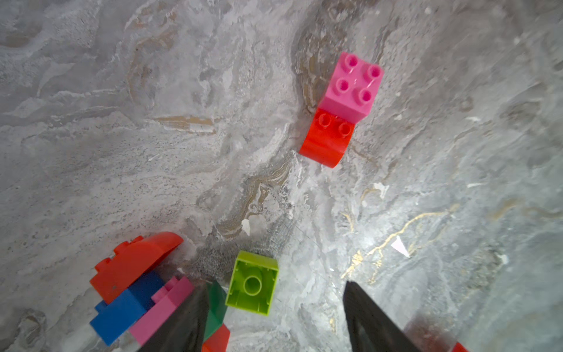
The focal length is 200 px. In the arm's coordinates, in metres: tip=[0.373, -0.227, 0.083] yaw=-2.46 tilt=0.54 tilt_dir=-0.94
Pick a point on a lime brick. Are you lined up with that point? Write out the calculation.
Lime brick: at (252, 282)
Where the gripper would land: (274, 251)
Gap right in the picture: about -0.017 m
Gap up in the picture: about -0.017 m
Picture right, in the arm's axes = (cos(yaw), sin(yaw)) = (cos(-2.46), sin(-2.46)) = (-0.777, -0.630)
Picture up, in the arm's axes = (-sin(yaw), cos(yaw)) = (0.630, -0.777)
Move = gap right * picture right + gap up * picture up = -0.017 * (-0.777, -0.630) + (-0.017) * (0.630, -0.777) = (0.002, 0.024) m
Target = tip + move = (0.373, -0.227) + (0.002, 0.024) = (0.375, -0.203) m
Length of the move = sqrt(0.002^2 + 0.024^2) = 0.024 m
Lined up (within 0.02 m)? 0.024 >= 0.02, so no
